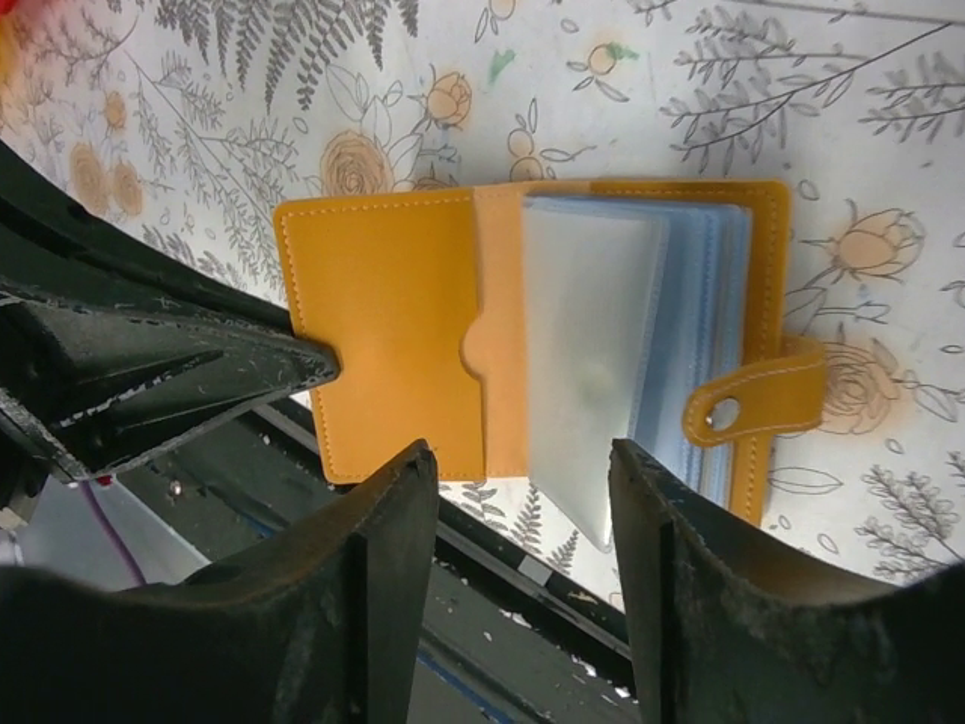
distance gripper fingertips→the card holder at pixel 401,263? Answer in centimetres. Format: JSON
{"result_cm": 8.0}

